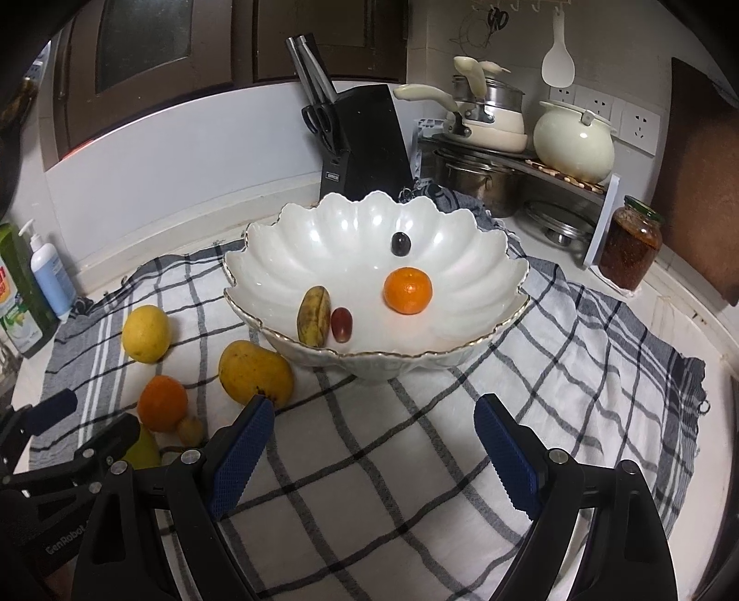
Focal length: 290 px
pixel [348, 339] or pixel [322, 98] nearer to camera

pixel [348, 339]

Tell me how far into the scene pixel [571, 433] sits, measured from the camera. Answer in cm.

about 18.0 cm

Is it more than 12 cm from the camera to pixel [599, 309]? Return a boolean.

true

please estimate depth for pixel [232, 394]
Answer in cm.

about 18.7 cm

Depth to pixel [422, 284], please. Answer in cm.

about 25.7 cm

Is pixel [370, 268] out past 47 cm from the camera? Return a boolean.

false

